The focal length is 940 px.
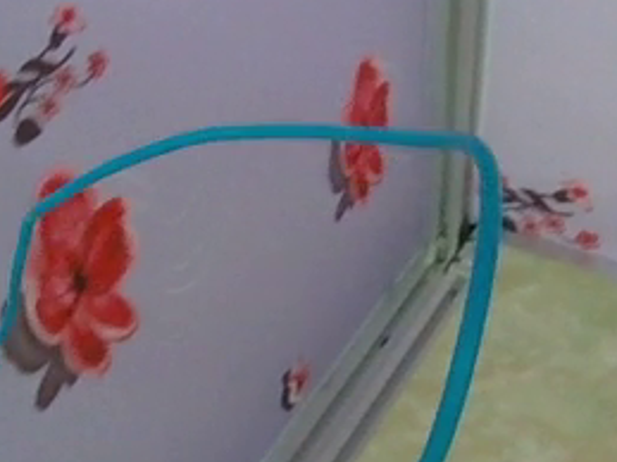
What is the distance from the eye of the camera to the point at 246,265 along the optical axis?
57.2 centimetres

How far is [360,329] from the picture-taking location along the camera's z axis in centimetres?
75.7

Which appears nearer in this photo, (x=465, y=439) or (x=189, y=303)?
(x=189, y=303)

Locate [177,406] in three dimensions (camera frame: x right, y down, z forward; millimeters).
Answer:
(-76, 102, 555)

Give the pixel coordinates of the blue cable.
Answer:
(310,132)

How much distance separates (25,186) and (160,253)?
11.1 centimetres

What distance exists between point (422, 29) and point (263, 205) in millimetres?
209

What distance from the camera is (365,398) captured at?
68.1cm

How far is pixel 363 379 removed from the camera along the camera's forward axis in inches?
27.78

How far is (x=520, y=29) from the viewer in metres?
0.70

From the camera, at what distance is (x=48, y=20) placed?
0.38m

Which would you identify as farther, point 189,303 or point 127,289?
point 189,303

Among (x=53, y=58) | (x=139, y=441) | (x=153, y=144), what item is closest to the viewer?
(x=53, y=58)

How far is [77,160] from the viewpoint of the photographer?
1.366 ft

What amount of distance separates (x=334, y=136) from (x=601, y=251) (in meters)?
0.30

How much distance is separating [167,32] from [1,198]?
113mm

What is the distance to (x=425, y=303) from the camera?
762 mm

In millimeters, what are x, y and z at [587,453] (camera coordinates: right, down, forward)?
(187, 149, 613)
